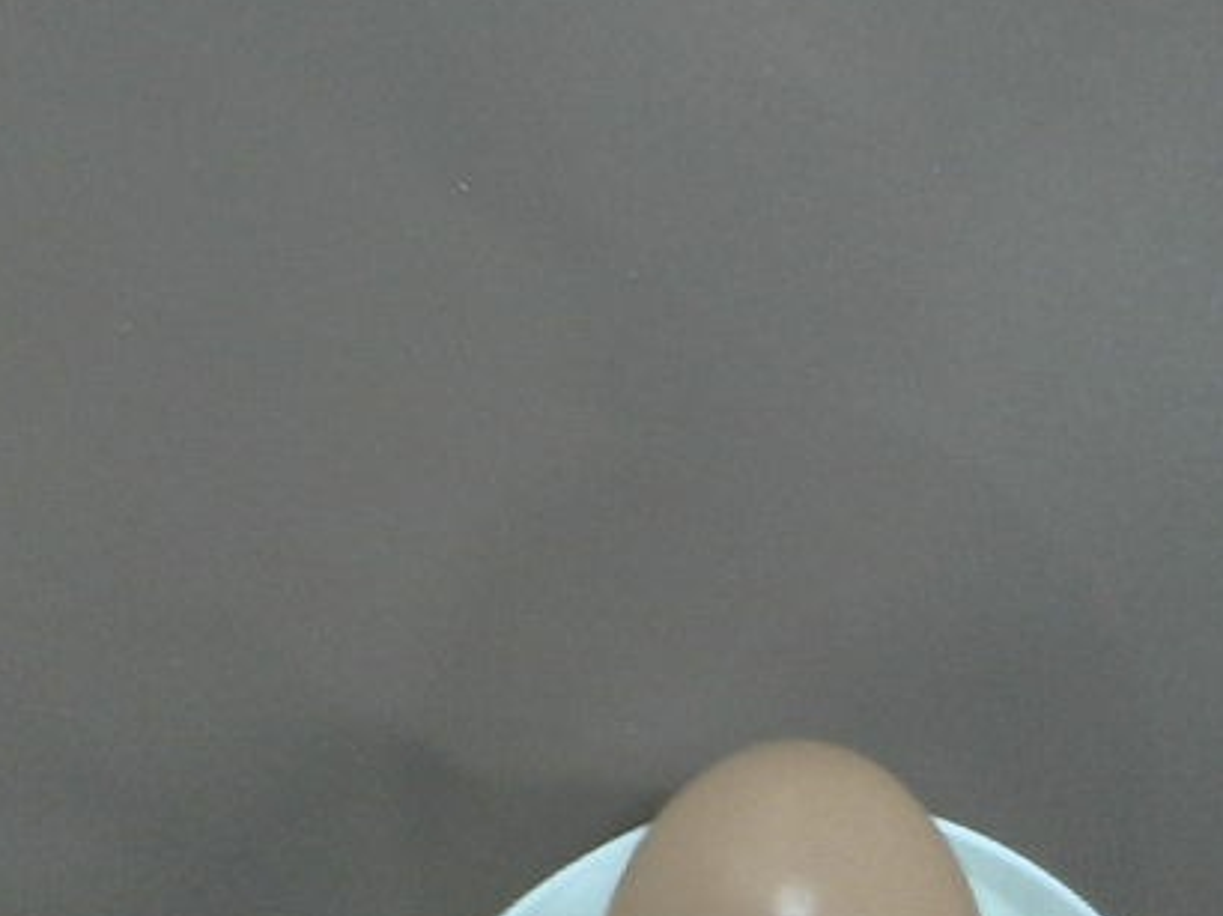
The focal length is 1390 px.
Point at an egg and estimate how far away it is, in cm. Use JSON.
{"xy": [794, 866], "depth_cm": 14.5}
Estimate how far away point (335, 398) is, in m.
0.227
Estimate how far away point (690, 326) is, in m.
0.234
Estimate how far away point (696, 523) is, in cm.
23.0
